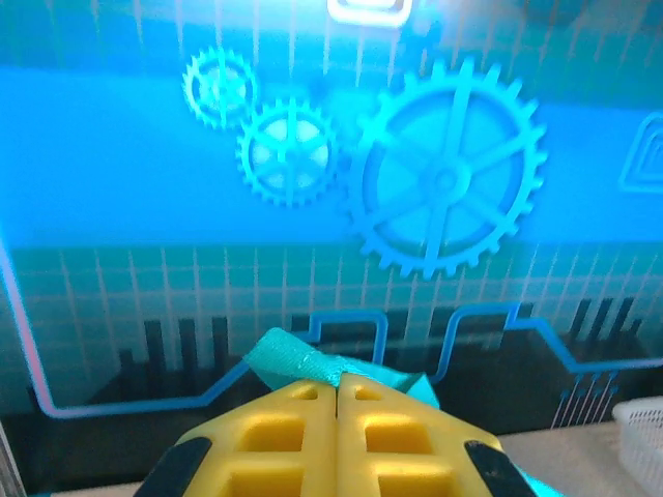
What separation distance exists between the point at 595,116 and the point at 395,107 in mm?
277

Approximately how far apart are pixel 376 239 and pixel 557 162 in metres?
0.269

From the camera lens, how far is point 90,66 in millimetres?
394

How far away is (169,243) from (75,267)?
113 millimetres

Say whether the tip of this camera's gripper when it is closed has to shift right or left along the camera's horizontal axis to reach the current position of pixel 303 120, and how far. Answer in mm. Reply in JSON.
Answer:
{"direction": "left", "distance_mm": 34}

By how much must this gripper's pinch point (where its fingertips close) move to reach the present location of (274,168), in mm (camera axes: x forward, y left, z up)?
(381, 69, 128)

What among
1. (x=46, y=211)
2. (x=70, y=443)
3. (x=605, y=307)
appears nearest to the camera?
(x=46, y=211)

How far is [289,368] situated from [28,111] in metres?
0.456

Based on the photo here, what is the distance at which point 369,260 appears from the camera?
55.1 centimetres

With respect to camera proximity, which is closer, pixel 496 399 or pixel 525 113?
pixel 525 113

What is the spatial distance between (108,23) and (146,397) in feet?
1.547

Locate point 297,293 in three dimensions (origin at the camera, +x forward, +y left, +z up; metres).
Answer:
(0.551, 0.046, -0.062)

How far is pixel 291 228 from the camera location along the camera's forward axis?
510 millimetres

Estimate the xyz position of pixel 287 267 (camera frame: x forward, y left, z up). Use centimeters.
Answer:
(53.2, 5.8, -2.6)

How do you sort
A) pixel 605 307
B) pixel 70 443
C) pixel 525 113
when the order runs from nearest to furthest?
1. pixel 525 113
2. pixel 70 443
3. pixel 605 307

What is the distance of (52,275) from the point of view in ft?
1.555

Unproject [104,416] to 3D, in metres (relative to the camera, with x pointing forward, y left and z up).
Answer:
(0.571, 0.326, -0.242)

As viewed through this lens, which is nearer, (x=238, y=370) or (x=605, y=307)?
(x=238, y=370)

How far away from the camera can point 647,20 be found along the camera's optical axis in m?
0.483

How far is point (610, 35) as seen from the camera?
1.584 ft

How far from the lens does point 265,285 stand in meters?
0.536

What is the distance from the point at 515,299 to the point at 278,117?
45.4 centimetres

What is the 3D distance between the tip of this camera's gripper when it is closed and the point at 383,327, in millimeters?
523

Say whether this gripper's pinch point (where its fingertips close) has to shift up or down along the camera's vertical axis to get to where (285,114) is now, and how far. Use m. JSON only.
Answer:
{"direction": "up", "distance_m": 0.184}

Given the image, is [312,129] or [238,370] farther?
[238,370]

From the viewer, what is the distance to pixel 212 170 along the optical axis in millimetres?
460

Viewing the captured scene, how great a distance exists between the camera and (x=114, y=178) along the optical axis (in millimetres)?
443
